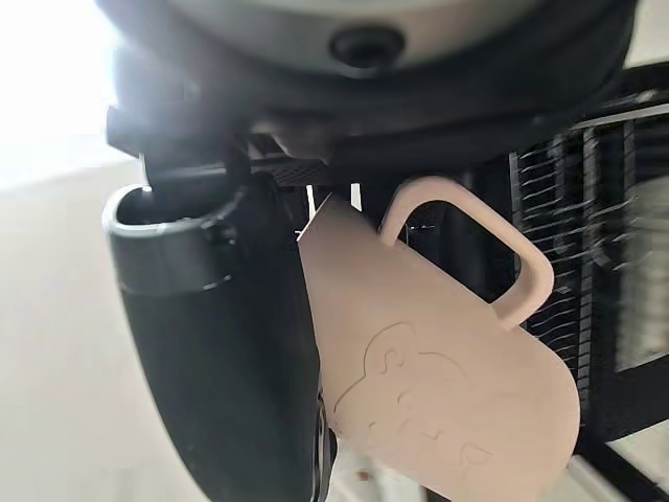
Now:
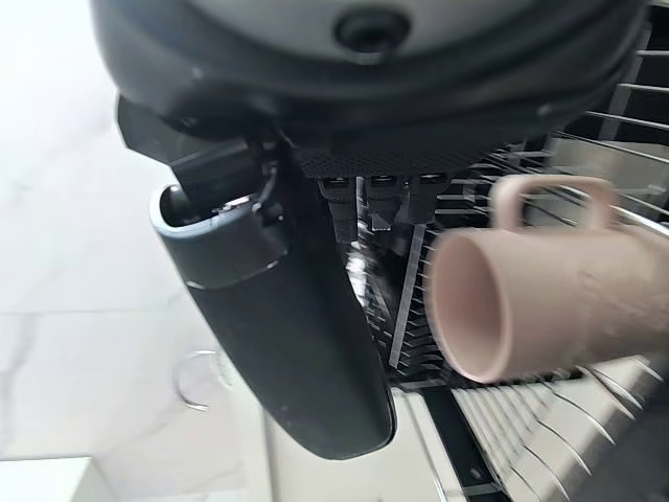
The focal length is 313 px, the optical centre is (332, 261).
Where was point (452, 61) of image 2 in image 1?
on the gripper
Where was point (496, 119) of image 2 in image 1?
on the gripper
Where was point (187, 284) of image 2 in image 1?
on the gripper
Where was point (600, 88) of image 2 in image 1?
on the gripper
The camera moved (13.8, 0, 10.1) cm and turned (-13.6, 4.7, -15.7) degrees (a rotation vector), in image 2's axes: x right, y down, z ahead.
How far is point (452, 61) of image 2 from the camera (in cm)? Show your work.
In image 1: it moves with the camera, so can't triangulate
Depth by eye ≈ 4.2 cm
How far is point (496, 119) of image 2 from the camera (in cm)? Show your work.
In image 1: it moves with the camera, so can't triangulate
Depth by eye ≈ 4.9 cm
